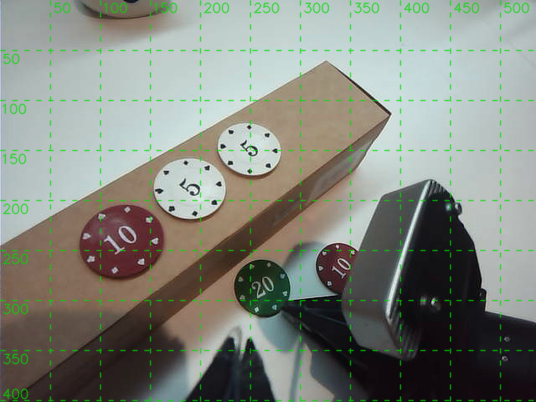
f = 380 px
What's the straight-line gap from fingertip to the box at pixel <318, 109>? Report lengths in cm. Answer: 19.6 centimetres
